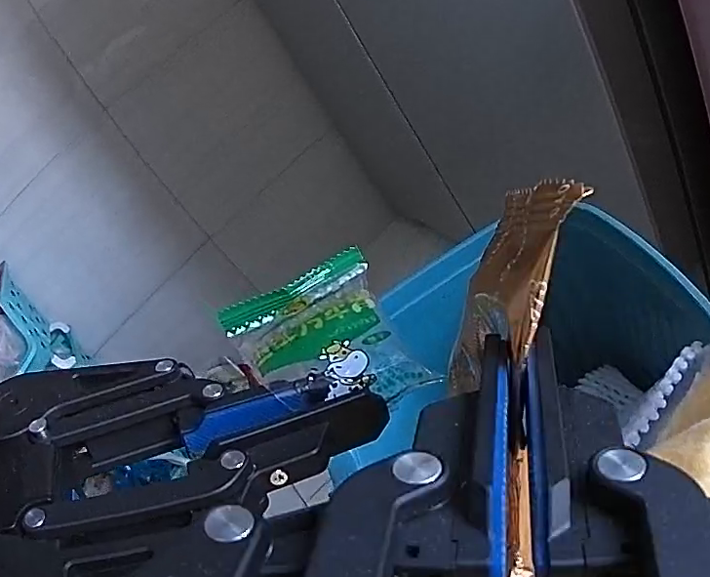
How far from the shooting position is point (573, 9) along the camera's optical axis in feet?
1.63

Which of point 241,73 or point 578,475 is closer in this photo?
point 578,475

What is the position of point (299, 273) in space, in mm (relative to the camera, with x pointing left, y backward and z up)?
(146, -1578, 36)

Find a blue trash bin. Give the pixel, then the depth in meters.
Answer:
[633, 290], 0.298 meters

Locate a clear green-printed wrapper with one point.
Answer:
(309,319)

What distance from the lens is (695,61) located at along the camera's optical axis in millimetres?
523

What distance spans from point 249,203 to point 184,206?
0.16m

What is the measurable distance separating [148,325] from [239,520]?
146.3 cm

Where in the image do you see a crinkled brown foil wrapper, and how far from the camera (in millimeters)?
[521, 270], 113 millimeters

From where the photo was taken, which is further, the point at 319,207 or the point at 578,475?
the point at 319,207

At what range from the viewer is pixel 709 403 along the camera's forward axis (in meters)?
0.17

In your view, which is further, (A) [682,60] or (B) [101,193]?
(B) [101,193]

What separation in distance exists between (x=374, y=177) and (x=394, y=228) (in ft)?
0.53

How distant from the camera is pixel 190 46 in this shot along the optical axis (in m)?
1.23

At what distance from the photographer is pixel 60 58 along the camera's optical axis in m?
1.11

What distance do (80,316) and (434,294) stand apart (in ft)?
4.00

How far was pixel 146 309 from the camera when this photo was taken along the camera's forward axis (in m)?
1.42

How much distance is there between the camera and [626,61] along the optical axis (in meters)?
0.54

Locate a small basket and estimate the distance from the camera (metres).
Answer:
[26, 319], 1.123 metres

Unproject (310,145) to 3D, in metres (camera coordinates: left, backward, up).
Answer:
(0.116, -1.448, 0.343)

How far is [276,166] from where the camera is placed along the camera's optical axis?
56.32 inches
